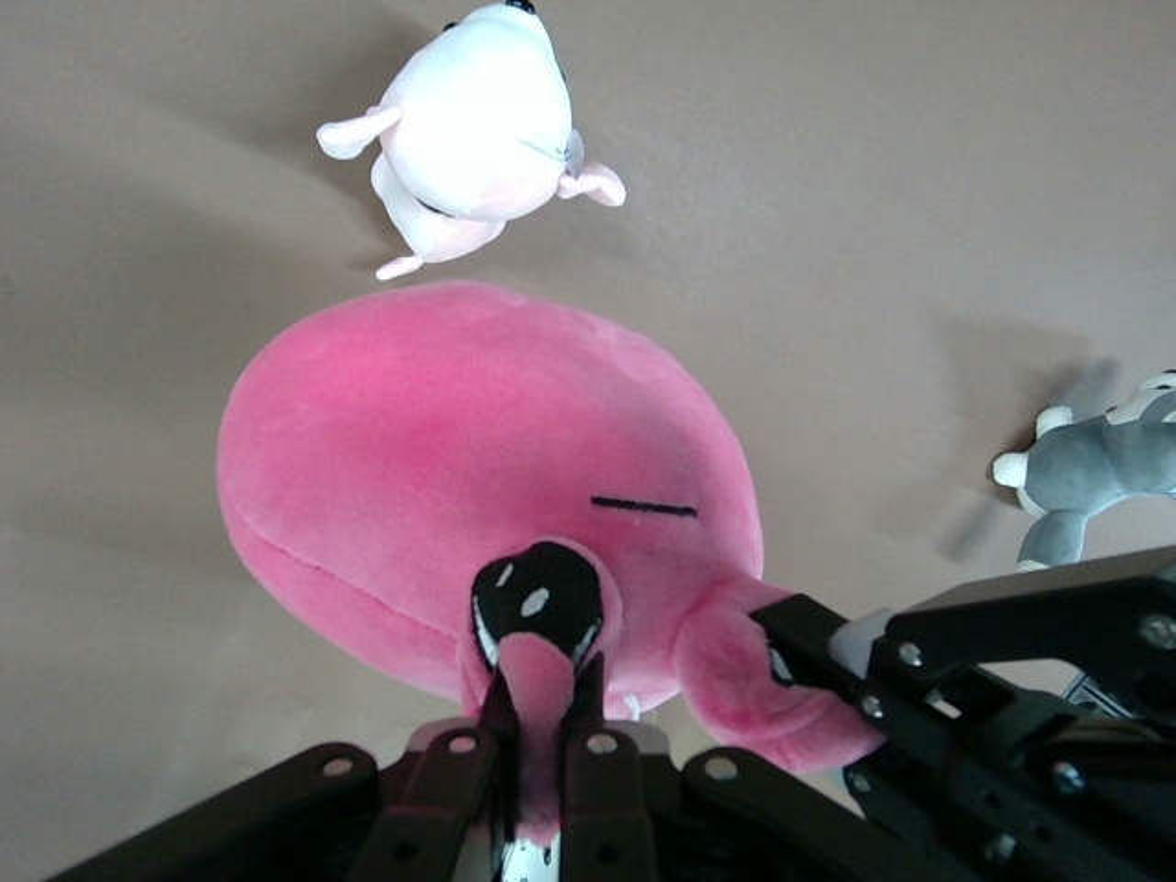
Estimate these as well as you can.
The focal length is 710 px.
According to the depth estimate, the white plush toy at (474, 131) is 14.1 in from the camera.
